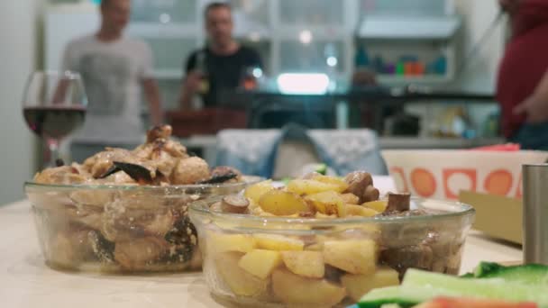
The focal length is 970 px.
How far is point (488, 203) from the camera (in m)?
0.99
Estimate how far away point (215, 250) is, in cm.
75.6
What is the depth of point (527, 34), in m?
1.94
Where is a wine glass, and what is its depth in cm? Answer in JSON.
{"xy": [54, 108], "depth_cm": 131.1}
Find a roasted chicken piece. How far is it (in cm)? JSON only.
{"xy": [135, 219], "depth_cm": 84.1}
